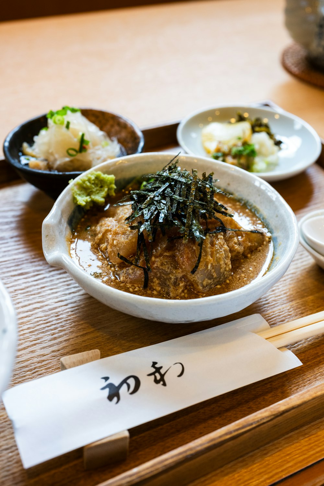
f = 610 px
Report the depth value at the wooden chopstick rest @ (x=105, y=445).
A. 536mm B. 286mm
B. 286mm
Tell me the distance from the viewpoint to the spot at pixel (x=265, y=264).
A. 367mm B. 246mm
A. 367mm
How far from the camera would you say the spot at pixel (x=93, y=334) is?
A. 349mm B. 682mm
A. 349mm
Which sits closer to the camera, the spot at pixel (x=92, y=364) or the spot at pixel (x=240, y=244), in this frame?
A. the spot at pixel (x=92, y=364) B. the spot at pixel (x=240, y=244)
A. the spot at pixel (x=92, y=364)
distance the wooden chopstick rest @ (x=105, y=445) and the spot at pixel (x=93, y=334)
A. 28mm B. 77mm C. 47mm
B. 77mm
